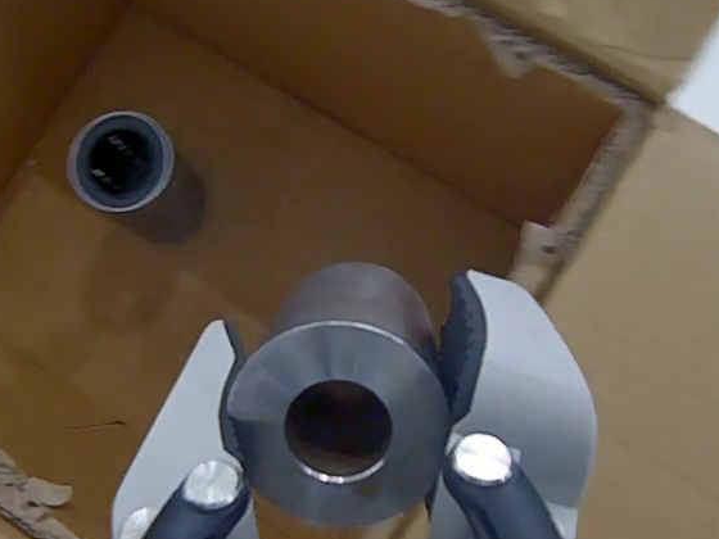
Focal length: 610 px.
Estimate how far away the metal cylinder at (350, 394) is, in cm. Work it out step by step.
Physical size ≈ 3.6 cm
Edge pixels: (226, 417), (438, 378)
Size in the image = √((438 - 226)² + (417 - 378)²) = 216 px
Distance from the camera = focal length × physical size / size in the image = 610 × 3.6 / 216 = 10.2 cm
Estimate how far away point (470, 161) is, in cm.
31.1
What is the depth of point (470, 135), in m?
0.286
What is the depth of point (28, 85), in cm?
34.3
